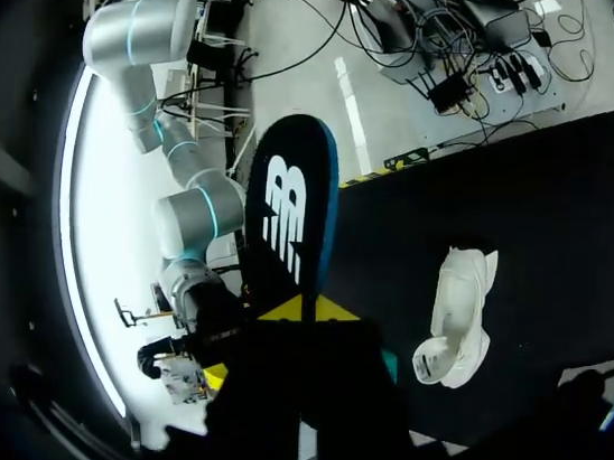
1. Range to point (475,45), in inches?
around 22.1 in
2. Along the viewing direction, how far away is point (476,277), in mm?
around 261 mm
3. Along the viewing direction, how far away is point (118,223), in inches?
around 88.2 in
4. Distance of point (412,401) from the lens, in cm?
around 43.7 cm
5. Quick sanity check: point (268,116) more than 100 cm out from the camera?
yes
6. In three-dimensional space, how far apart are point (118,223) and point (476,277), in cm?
around 324.6 cm
